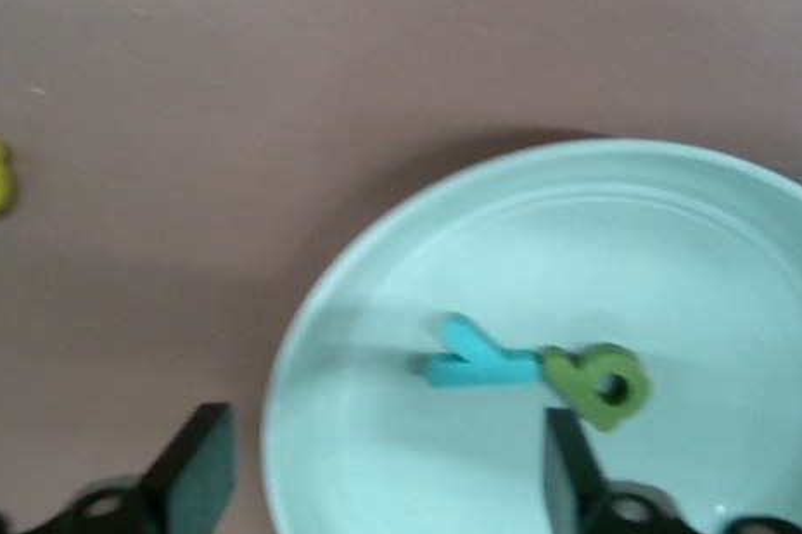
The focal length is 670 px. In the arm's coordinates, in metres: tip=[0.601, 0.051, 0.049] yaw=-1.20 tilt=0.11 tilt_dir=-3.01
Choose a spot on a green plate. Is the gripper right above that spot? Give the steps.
Green plate: pixel (778, 277)
Where the gripper would land: (404, 348)
Error right in the image ~ 0.112 m
Error up in the image ~ 0.025 m
Image right, in the arm's axes = (cos(yaw), sin(yaw)) = (cos(-1.20), sin(-1.20)) = (0.362, -0.932)
Image up, in the arm's axes = (-sin(yaw), cos(yaw)) = (0.932, 0.362)
Move = error right * image right + error up * image up = 0.112 * (0.362, -0.932) + 0.025 * (0.932, 0.362) = (0.064, -0.095) m
New position = tip + move = (0.601, 0.051) + (0.064, -0.095) = (0.665, -0.044) m
Distance to move = sqrt(0.064**2 + (-0.095)**2) = 0.115 m
Lined up (within 0.02 m)? 0.115 >= 0.02, so no
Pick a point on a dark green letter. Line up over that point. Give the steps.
Dark green letter: pixel (602, 384)
Where the gripper would land: (404, 348)
Error right in the image ~ 0.063 m
Error up in the image ~ -0.013 m
Image right, in the arm's axes = (cos(yaw), sin(yaw)) = (cos(-1.20), sin(-1.20)) = (0.362, -0.932)
Image up, in the arm's axes = (-sin(yaw), cos(yaw)) = (0.932, 0.362)
Move = error right * image right + error up * image up = 0.063 * (0.362, -0.932) + (-0.013) * (0.932, 0.362) = (0.011, -0.063) m
New position = tip + move = (0.601, 0.051) + (0.011, -0.063) = (0.612, -0.012) m
Distance to move = sqrt(0.011**2 + (-0.063)**2) = 0.064 m
Already lined up (within 0.02 m)? 0.064 >= 0.02, so no
